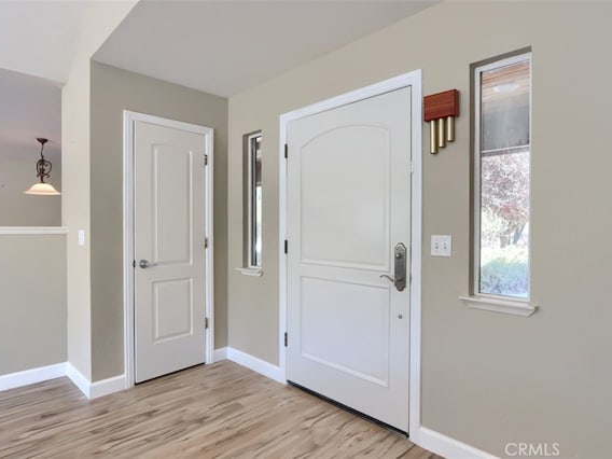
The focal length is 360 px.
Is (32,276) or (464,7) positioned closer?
(464,7)

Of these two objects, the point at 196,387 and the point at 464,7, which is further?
the point at 196,387

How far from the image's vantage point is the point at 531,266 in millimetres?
1631

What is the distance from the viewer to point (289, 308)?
9.34ft

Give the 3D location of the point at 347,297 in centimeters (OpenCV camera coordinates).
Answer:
(28, 46, 243)

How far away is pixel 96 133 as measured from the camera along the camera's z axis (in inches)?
106

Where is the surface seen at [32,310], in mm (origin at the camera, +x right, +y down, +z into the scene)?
(-2195, 655, 2982)

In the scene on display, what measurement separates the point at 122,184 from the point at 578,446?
315 cm

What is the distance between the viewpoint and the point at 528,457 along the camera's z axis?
164cm

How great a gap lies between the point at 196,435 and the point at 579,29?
2850mm

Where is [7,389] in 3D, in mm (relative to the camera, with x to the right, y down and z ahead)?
(-2278, 1221, 2834)

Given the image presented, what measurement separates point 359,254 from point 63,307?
8.41ft

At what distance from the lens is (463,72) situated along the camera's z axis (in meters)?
1.84

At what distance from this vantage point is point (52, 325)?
120 inches

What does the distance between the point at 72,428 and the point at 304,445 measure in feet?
4.79

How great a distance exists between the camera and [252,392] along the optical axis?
274cm

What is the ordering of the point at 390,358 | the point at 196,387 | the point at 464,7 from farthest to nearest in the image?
1. the point at 196,387
2. the point at 390,358
3. the point at 464,7

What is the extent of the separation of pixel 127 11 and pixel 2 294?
2.32 metres

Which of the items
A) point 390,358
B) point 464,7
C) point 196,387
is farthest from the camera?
point 196,387

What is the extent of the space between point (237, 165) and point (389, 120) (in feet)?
5.37

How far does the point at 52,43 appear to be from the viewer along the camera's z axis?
2.81 m

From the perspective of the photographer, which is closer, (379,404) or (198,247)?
(379,404)

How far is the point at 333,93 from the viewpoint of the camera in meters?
2.49
